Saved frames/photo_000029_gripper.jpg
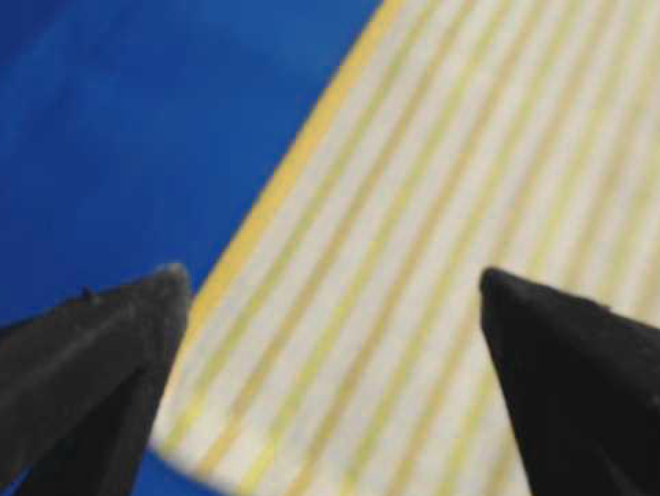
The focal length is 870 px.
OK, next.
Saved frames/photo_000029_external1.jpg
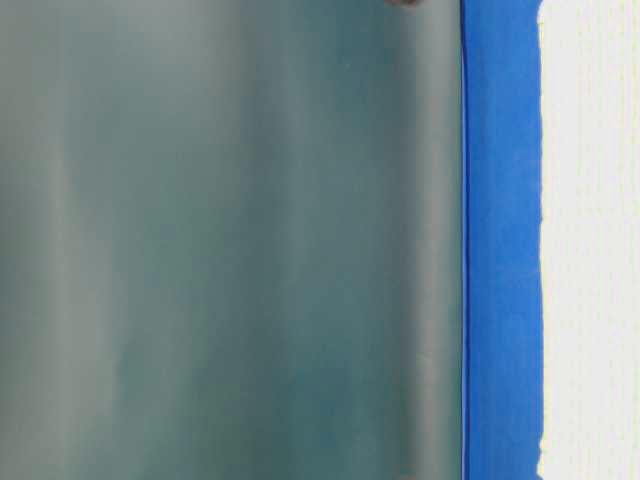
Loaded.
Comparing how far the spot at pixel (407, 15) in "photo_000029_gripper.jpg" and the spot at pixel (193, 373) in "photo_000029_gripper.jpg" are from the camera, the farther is the spot at pixel (407, 15) in "photo_000029_gripper.jpg".
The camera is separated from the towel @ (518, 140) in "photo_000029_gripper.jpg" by 34.2 cm.
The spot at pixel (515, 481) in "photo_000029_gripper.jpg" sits 27.9 cm from the camera.
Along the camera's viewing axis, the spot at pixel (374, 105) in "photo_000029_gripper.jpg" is 34.3 cm out.
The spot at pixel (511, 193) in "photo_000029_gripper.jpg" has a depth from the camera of 33.0 cm.
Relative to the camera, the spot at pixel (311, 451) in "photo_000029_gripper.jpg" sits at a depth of 27.6 cm.
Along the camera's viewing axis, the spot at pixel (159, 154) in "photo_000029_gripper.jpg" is 32.0 cm out.
